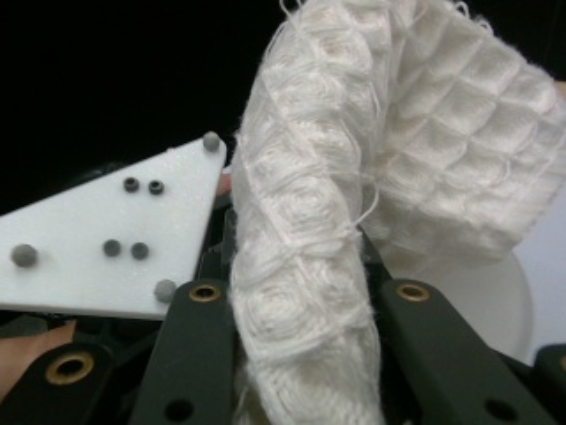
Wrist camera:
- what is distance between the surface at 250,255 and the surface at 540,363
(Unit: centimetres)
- roughly 5.0 cm
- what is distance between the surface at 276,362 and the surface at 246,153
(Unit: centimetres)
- roughly 4.5 cm
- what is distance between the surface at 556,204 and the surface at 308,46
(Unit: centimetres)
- roughly 30.9 cm
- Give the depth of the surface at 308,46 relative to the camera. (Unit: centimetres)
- roughly 8.8 cm
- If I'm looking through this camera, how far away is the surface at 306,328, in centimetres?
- roughly 6.1 cm
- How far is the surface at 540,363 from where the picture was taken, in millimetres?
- roughly 63 mm
